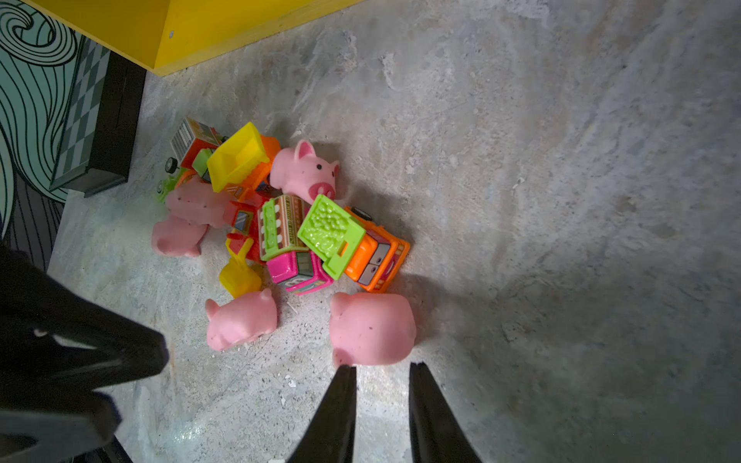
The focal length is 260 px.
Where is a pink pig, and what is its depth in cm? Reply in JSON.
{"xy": [302, 174], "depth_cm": 14.0}
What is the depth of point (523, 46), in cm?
11.9
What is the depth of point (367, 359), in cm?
10.7
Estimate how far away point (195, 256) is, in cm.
22.2
